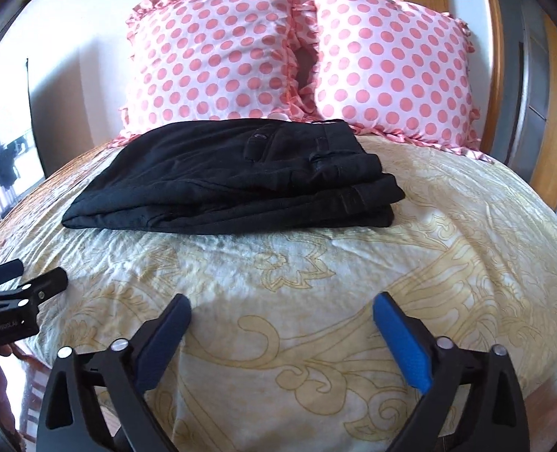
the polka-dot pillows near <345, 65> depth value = 35.3 centimeters
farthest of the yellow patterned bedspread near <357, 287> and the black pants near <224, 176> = the black pants
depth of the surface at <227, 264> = 13.9 centimeters
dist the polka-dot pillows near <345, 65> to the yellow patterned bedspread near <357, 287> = 42.9 centimeters
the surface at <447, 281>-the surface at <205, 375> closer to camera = the surface at <205, 375>
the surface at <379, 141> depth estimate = 36.4 centimeters
